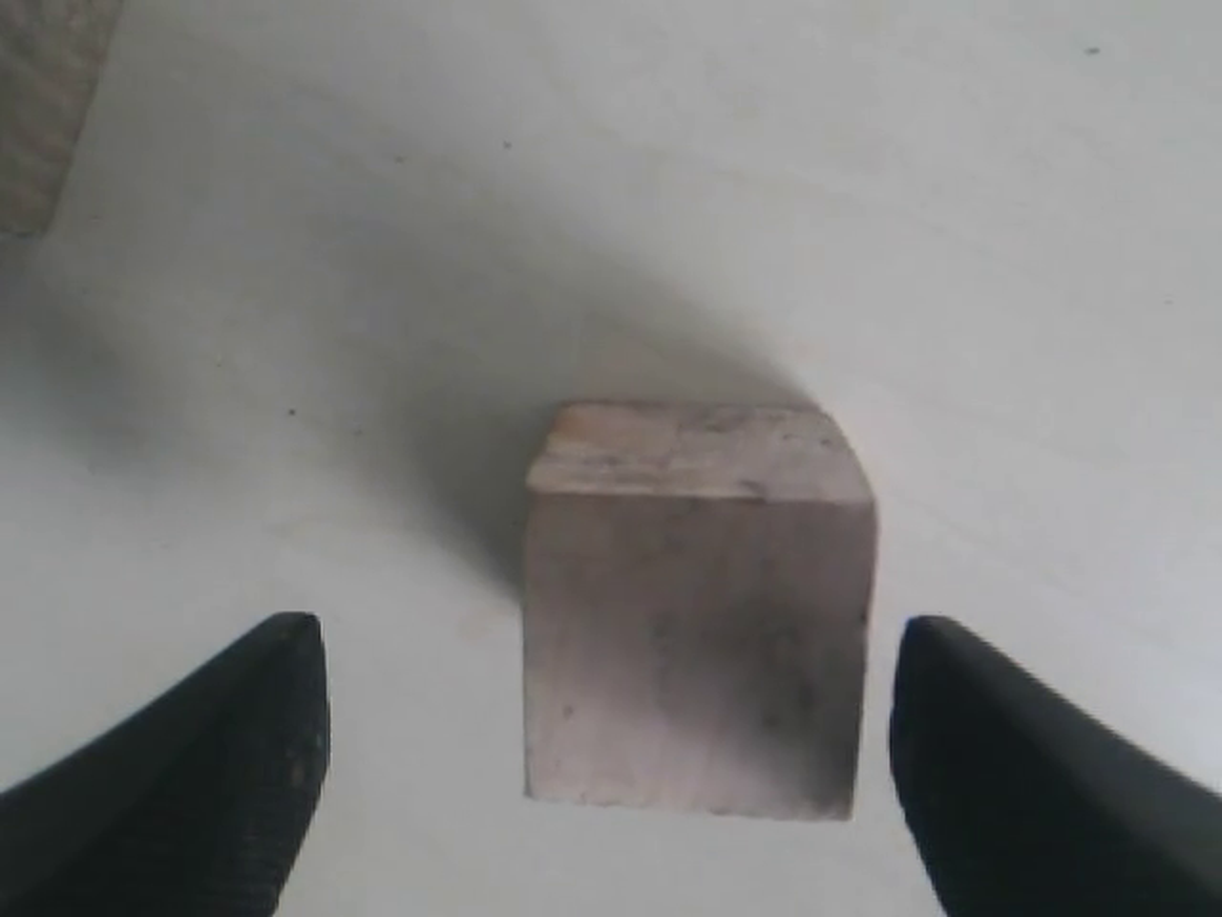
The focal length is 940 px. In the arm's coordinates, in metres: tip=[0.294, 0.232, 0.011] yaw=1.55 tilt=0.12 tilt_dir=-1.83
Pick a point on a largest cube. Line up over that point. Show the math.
Largest cube: pixel (701, 535)
Spot straight below the gripper: (604, 672)
Gap right in the picture: about 0.010 m
Gap up in the picture: about 0.024 m
Picture right, in the arm's axes = (cos(yaw), sin(yaw)) = (cos(1.55), sin(1.55)) = (0.021, 1.000)
Picture up, in the arm's axes = (-sin(yaw), cos(yaw)) = (-1.000, 0.021)
Move = gap right * picture right + gap up * picture up = 0.010 * (0.021, 1.000) + 0.024 * (-1.000, 0.021) = (-0.024, 0.011) m
Target = tip + move = (0.294, 0.232) + (-0.024, 0.011) = (0.270, 0.243) m
Length of the move = sqrt((-0.024)^2 + 0.011^2) = 0.026 m
Lined up before the move (within 0.02 m)? 0.026 >= 0.02, so no
